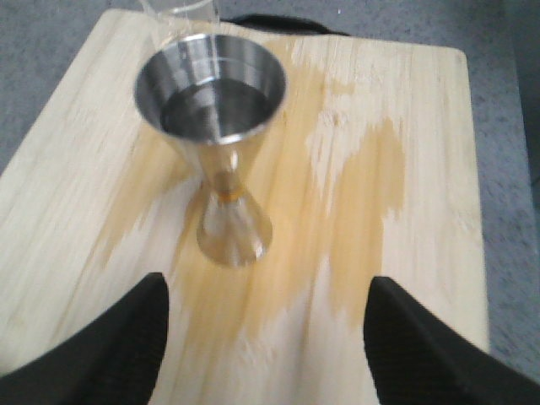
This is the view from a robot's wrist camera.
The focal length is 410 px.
Give me the in-plane correction for aiming the gripper at the jigger near x=211, y=90. (in centimetres)
Answer:
In the plane normal to the approach direction, the tool must move to align with the jigger near x=211, y=90 by 1.9 cm to the left and 5.2 cm up.
How far forward along the gripper's pointing direction does the jigger near x=211, y=90 sit relative to the gripper's fingertips, in centimetres?
Answer:
Measured along the approach axis, the fingertips are short of the jigger near x=211, y=90 by 4.6 cm.
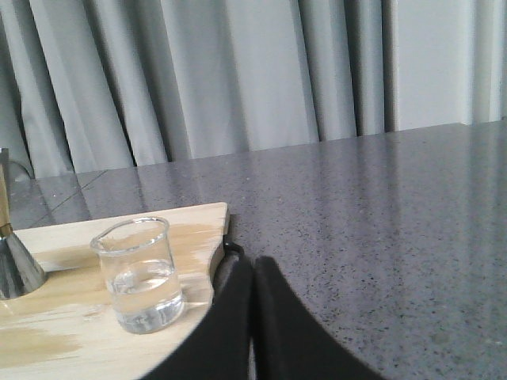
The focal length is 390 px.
How far forward along the gripper's pointing direction does the jigger near x=21, y=275 sit relative to the gripper's fingertips, in centimetres?
Answer:
Measured along the approach axis, the fingertips are short of the jigger near x=21, y=275 by 17.4 cm.
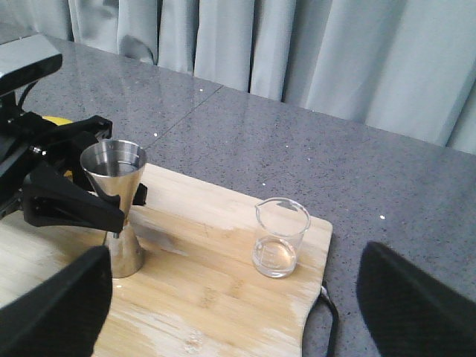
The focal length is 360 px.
How far forward along the gripper's pointing direction does the jigger near x=113, y=163 sit relative to the gripper's fingertips, in centimetres?
Answer:
Measured along the approach axis, the fingertips are short of the jigger near x=113, y=163 by 16.7 cm.
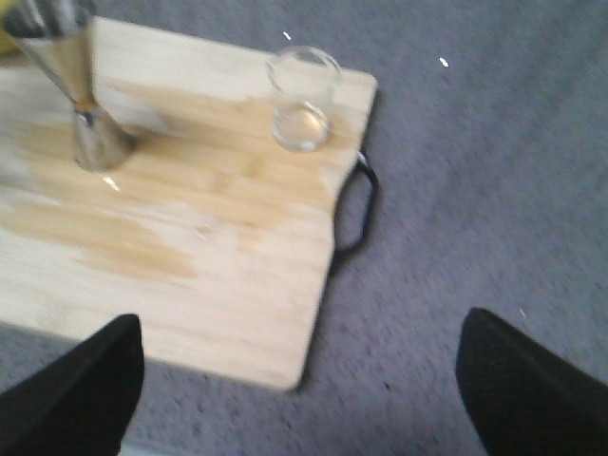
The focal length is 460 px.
How far forward along the gripper's pointing direction does the jigger near x=49, y=28 sit relative to the gripper's fingertips, in centimetres?
Answer:
Measured along the approach axis, the fingertips are short of the jigger near x=49, y=28 by 17.3 cm.
